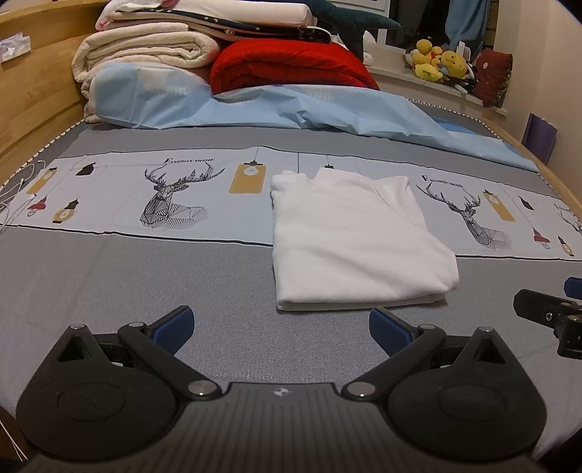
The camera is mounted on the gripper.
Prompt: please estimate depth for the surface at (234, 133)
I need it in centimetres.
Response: Maybe 70.1 cm.

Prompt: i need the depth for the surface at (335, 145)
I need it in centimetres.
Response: The depth is 66.7 cm.

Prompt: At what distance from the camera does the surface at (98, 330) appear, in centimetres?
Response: Around 27.3 cm.

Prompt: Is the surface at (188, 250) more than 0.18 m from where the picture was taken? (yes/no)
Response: yes

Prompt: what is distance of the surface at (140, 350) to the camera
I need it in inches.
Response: Approximately 2.9 in.

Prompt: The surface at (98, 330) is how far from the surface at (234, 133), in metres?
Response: Best guess: 0.604 m.

